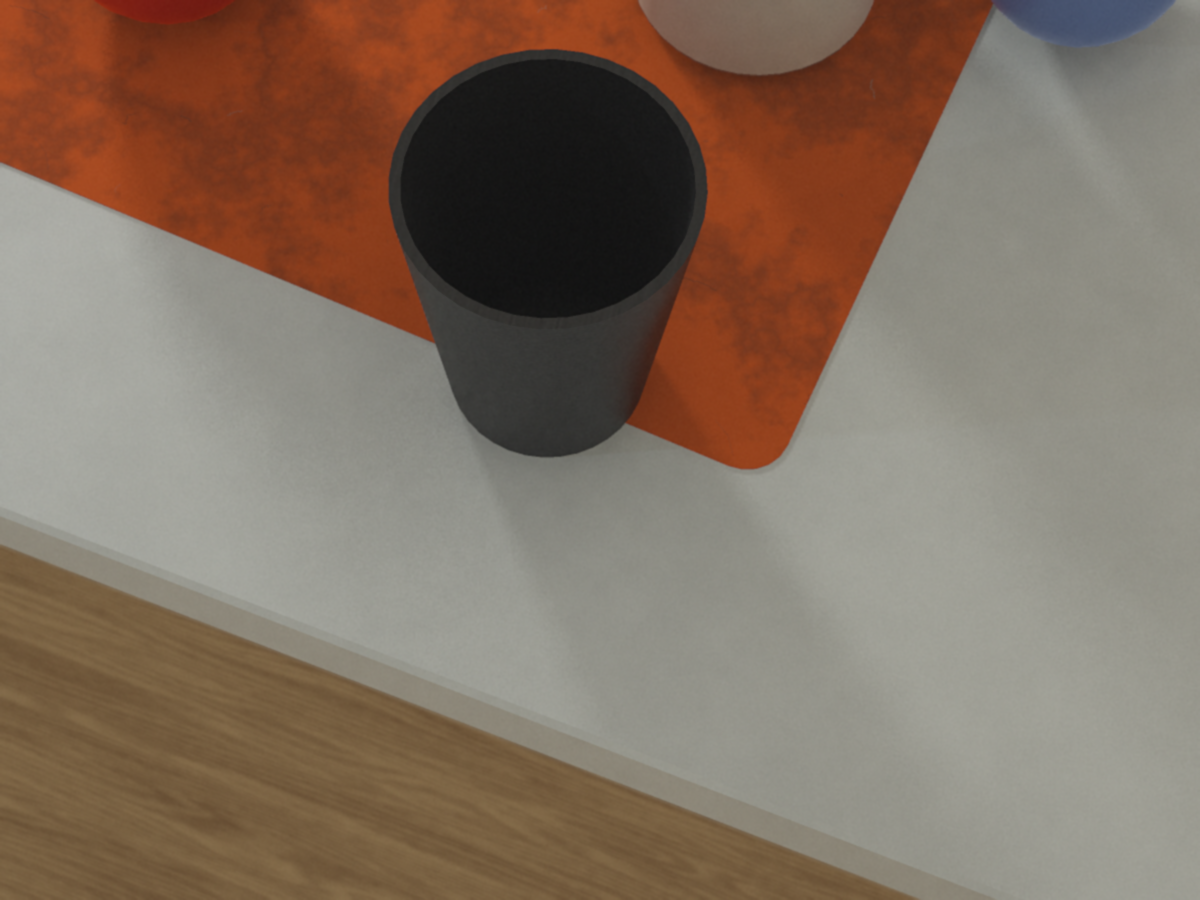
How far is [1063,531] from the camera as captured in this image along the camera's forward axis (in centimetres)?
79.1

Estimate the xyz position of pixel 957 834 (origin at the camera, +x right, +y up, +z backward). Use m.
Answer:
(0.095, -0.102, -0.755)

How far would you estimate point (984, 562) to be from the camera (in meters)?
0.787

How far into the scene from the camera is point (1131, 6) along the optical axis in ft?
2.662

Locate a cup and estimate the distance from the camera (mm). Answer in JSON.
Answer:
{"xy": [547, 236], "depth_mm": 794}

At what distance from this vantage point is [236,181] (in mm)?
830

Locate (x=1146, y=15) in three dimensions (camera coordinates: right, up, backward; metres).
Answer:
(0.157, 0.125, -0.818)

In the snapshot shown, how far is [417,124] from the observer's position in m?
0.718

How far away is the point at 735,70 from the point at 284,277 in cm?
14.7

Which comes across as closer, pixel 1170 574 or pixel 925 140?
pixel 1170 574

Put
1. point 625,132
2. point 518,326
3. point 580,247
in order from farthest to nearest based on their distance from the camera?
point 580,247
point 625,132
point 518,326

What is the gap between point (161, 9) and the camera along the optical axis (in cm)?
81.9

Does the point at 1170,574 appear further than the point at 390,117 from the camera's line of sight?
No

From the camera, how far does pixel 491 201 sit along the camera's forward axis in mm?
773

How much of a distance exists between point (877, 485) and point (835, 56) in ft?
0.457

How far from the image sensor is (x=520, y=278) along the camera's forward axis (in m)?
0.810

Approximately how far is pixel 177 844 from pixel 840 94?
98.5cm

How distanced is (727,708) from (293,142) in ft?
0.701
